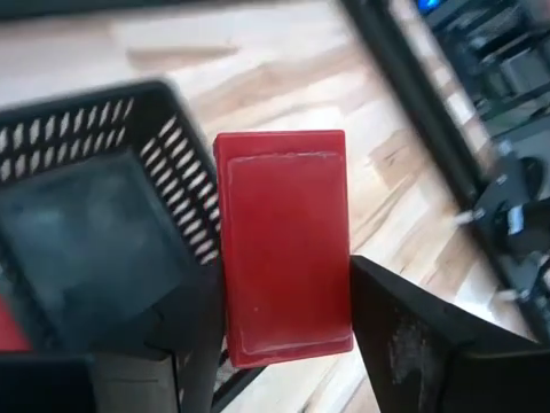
please estimate depth for the black slotted basket @ (83,218)
a) 11 centimeters b) 20 centimeters
b) 20 centimeters
please estimate depth for the red block @ (281,248)
a) 10 centimeters b) 7 centimeters
a) 10 centimeters
please estimate depth for the spot at (243,192)
a) 15 centimeters b) 9 centimeters
b) 9 centimeters
please estimate depth for the spot at (544,266)
a) 46 centimeters b) 23 centimeters
a) 46 centimeters
please estimate depth for the spot at (162,141)
a) 21 centimeters b) 32 centimeters
a) 21 centimeters
